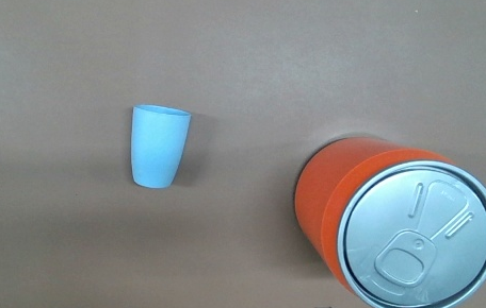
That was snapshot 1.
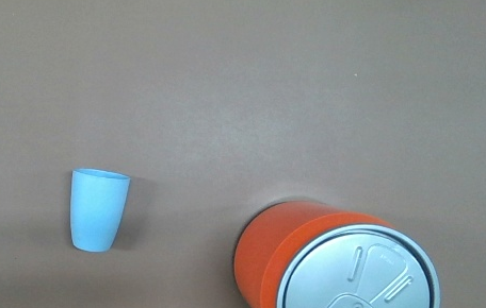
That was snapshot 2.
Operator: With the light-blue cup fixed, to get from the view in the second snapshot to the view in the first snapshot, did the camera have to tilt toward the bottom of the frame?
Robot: yes
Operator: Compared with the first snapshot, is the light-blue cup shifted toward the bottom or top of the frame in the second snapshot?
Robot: bottom
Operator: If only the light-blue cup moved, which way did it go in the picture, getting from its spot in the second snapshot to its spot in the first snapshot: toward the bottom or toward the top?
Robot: toward the top
